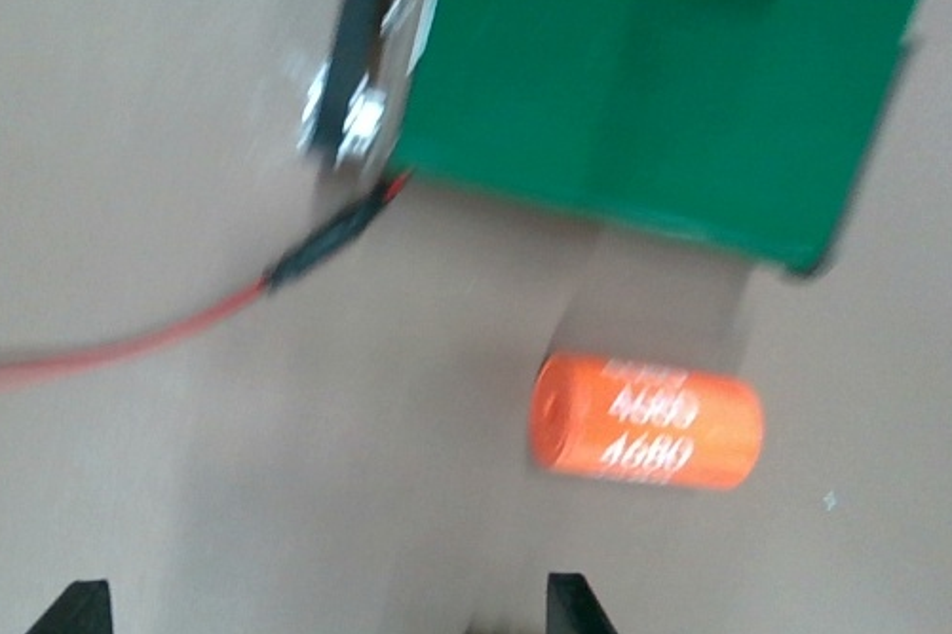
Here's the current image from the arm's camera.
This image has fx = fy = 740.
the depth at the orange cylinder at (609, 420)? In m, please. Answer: Approximately 0.278 m.
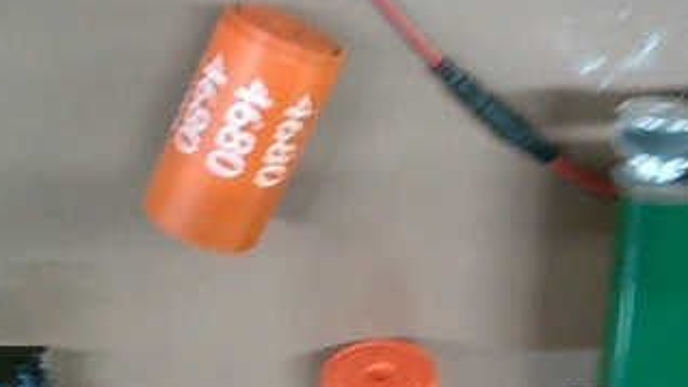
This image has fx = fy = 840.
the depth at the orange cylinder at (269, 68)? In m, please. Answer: Approximately 0.274 m.
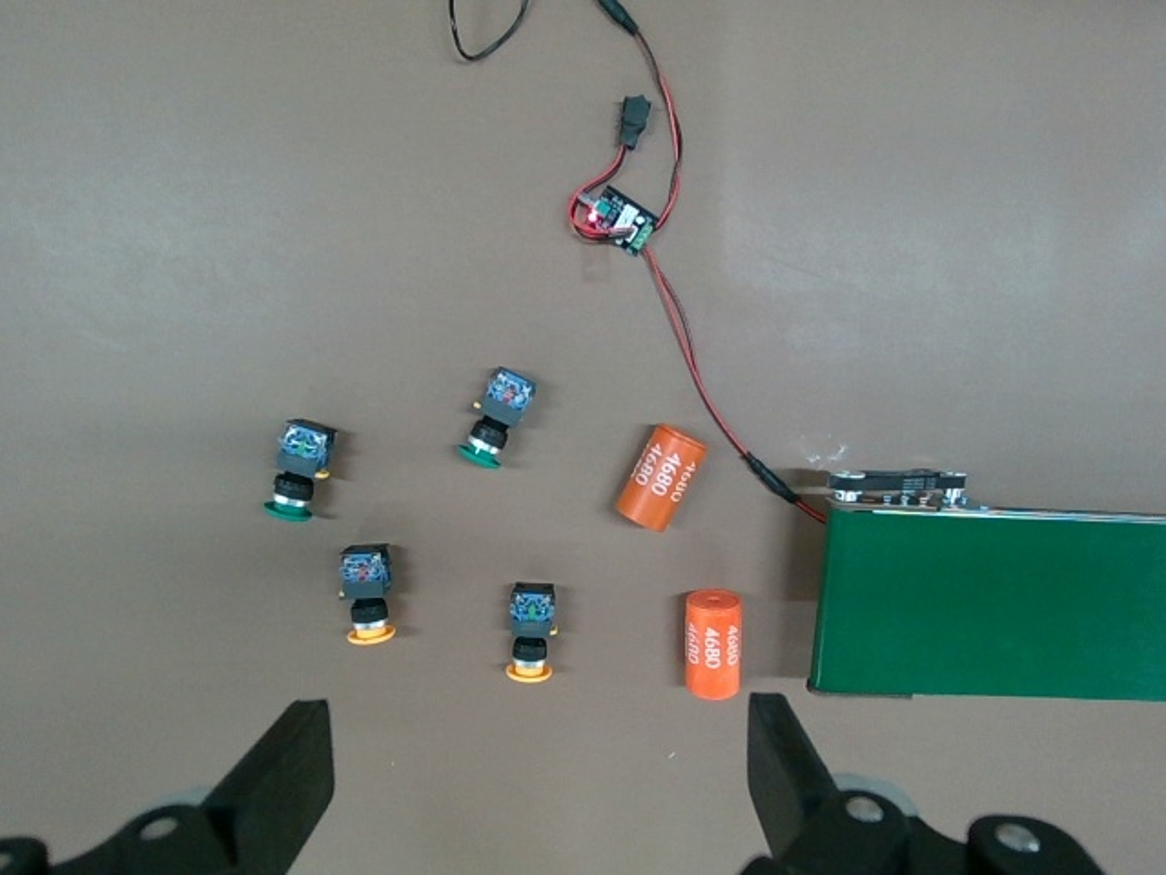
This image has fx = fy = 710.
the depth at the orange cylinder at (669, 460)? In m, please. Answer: Approximately 0.554 m.
